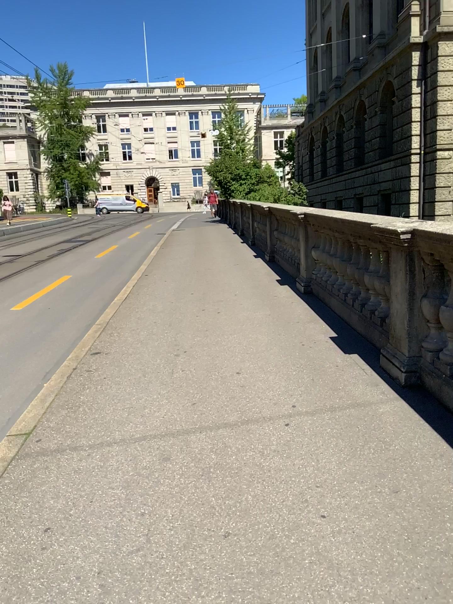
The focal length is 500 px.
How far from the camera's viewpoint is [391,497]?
2.20 m

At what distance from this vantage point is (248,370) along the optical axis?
152 inches

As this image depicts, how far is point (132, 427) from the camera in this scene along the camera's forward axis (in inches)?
122

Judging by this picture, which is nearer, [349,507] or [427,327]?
[349,507]

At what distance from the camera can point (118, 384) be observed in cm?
379

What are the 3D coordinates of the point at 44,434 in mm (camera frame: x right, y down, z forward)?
(-1122, 823, 3088)

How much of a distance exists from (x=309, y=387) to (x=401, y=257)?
1.07 meters

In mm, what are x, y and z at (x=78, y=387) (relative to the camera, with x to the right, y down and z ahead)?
(-1137, 659, 3820)

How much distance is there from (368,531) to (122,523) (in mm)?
1035

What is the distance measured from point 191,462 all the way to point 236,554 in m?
0.74

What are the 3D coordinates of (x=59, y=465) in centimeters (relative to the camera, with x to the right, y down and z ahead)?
(-91, 89, 271)

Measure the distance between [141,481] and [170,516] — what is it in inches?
13.4

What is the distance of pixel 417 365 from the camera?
3.34 m

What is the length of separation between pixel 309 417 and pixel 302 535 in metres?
1.05

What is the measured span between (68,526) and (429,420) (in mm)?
1961

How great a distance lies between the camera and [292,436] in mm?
2822

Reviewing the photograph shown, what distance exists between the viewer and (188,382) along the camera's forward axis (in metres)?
3.74

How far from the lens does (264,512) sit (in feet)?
7.18

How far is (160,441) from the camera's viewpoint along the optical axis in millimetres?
2895
